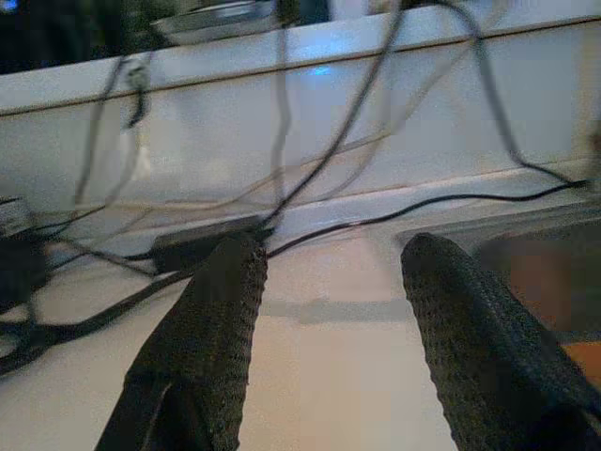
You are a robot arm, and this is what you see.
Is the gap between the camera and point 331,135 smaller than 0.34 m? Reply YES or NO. NO.
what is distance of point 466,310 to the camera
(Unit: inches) 2.7
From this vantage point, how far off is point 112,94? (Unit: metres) 0.419
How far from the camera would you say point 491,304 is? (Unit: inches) 2.6
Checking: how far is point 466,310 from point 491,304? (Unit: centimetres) 0.4
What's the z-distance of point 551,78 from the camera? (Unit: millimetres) 453
